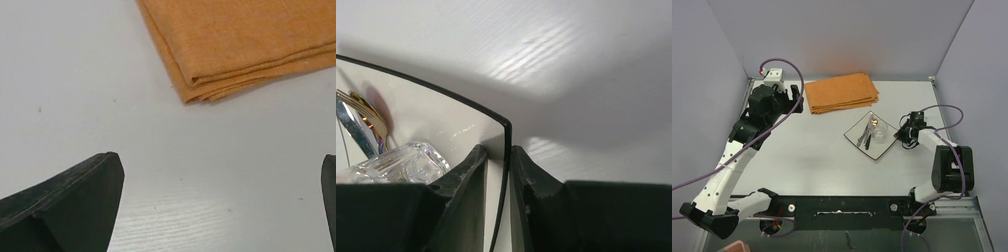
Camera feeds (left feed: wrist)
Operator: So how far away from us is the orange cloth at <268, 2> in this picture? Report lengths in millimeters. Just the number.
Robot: 551
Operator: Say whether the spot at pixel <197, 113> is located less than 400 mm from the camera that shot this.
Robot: no
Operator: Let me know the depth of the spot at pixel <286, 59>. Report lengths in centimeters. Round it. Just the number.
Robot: 51
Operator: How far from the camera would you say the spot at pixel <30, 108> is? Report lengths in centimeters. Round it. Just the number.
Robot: 52
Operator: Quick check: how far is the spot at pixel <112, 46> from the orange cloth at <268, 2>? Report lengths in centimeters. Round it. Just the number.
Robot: 23
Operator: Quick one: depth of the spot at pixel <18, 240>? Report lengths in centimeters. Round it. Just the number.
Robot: 9
